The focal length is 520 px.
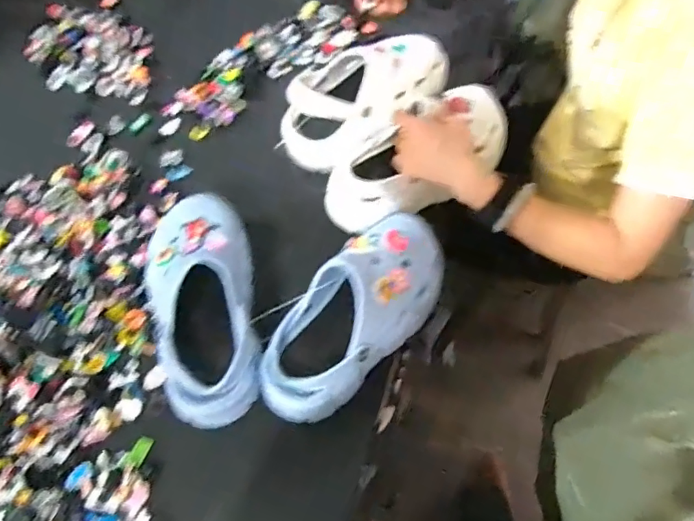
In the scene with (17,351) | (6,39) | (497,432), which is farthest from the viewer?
(497,432)

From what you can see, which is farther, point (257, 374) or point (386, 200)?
point (386, 200)

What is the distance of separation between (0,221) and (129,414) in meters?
0.322

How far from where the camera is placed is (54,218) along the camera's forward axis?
2.233ft

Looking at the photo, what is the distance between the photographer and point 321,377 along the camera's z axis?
20.36 inches

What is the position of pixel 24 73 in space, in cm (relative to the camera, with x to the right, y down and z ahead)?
(-65.3, -38.0, 109.6)

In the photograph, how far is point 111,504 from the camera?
55.4 cm

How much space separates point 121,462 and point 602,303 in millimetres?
1413

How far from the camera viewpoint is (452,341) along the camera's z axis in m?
1.456

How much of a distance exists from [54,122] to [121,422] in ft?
3.058

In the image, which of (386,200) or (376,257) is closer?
(376,257)

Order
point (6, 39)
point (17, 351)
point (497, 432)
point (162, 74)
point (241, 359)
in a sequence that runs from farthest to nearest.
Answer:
1. point (497, 432)
2. point (6, 39)
3. point (162, 74)
4. point (17, 351)
5. point (241, 359)

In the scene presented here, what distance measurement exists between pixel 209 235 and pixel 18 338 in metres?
0.251

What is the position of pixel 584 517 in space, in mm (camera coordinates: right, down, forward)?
(270, 292, 569)

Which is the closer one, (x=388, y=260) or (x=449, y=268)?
(x=388, y=260)

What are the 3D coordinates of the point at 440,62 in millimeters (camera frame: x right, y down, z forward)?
(134, -280, 724)

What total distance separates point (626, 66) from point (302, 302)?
47.7 centimetres

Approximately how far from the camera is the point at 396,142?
63.4cm

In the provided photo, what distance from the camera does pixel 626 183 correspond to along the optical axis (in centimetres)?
54.4

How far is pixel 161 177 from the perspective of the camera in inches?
29.23

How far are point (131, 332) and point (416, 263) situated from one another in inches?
13.83

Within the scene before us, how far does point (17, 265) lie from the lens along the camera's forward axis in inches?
25.99

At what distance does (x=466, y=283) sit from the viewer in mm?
1441
